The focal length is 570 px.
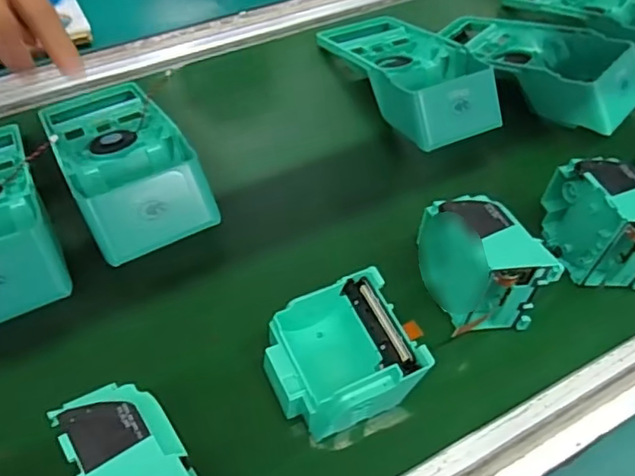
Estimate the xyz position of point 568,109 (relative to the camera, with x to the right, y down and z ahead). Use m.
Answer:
(0.203, -0.103, 0.457)

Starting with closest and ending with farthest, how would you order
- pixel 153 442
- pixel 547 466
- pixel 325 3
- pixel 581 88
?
1. pixel 153 442
2. pixel 547 466
3. pixel 581 88
4. pixel 325 3

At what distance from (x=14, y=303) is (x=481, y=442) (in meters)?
0.283

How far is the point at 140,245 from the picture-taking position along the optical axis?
37.2 centimetres

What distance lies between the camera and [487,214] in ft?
1.084

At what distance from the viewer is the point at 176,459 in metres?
0.247

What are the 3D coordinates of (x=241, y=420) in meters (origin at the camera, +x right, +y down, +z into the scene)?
(-0.044, 0.107, 0.333)

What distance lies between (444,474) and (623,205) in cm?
18.9

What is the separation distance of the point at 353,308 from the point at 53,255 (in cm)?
18.4

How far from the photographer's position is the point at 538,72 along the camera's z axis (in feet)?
1.507

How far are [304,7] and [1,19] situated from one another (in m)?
0.298

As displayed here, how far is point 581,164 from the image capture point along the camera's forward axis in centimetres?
35.4

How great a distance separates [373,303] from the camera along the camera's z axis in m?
0.340

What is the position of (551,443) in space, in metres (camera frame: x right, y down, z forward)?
(0.133, 0.117, 0.317)

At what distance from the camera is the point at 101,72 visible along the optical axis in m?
0.522

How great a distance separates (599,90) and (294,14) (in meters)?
0.302

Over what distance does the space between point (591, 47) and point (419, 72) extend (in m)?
0.152

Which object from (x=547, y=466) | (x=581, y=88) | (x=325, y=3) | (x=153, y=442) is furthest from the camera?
(x=325, y=3)

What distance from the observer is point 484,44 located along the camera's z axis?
1.708 feet

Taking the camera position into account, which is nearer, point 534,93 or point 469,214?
point 469,214

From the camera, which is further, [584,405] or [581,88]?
[581,88]

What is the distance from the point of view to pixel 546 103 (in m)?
0.467
